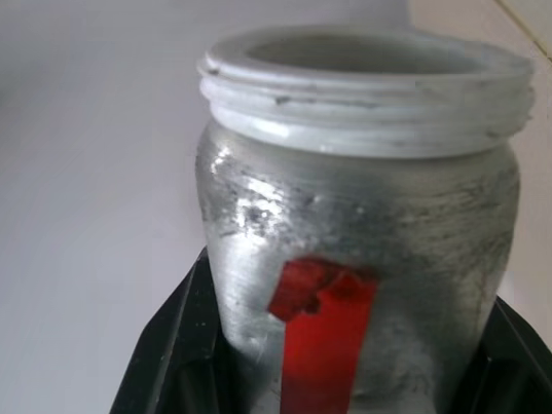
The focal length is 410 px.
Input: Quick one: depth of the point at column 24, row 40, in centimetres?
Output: 84.5 cm
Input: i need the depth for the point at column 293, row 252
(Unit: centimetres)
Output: 5.5 cm
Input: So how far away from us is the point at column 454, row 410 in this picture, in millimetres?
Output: 65 mm
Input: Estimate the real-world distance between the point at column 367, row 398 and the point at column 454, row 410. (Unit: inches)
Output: 0.7 in
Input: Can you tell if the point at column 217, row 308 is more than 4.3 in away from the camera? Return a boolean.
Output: false
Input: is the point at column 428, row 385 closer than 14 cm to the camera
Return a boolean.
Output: true
